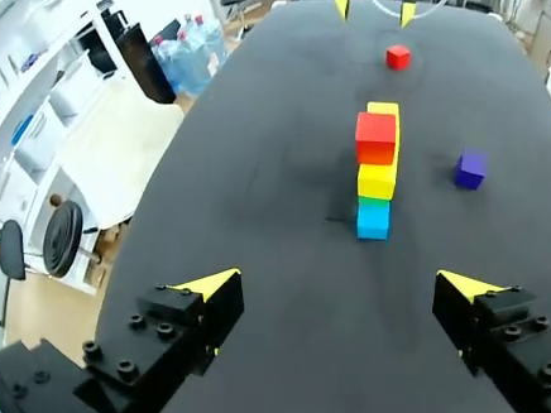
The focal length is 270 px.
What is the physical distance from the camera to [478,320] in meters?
0.057

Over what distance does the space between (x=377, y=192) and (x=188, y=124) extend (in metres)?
0.356

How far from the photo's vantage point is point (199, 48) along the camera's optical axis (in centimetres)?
160.0

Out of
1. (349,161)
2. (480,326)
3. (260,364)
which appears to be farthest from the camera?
(349,161)

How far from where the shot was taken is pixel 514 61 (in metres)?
0.318

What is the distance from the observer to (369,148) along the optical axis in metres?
0.182

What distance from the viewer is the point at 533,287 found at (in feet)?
0.568

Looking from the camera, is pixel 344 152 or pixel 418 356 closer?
pixel 418 356

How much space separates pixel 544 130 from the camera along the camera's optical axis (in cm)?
24.1

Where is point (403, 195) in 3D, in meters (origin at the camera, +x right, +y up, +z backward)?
(0.143, 0.011, -0.274)

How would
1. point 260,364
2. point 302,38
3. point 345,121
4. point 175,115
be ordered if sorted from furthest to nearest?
point 175,115, point 302,38, point 345,121, point 260,364

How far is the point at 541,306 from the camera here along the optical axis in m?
0.160

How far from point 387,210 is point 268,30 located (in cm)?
55.5

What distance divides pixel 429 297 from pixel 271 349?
0.533 ft

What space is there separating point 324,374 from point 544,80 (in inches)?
87.52

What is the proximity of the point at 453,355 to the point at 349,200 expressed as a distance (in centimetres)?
20.4

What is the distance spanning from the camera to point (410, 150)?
0.297 m

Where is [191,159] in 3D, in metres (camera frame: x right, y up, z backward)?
(-0.131, 0.067, -0.391)

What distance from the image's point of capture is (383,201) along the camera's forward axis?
9.47 inches

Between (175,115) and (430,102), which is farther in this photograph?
(175,115)

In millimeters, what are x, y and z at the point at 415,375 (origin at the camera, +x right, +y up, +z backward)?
(116, -163, -186)

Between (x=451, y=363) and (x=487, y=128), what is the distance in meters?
0.317

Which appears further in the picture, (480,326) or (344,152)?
(344,152)
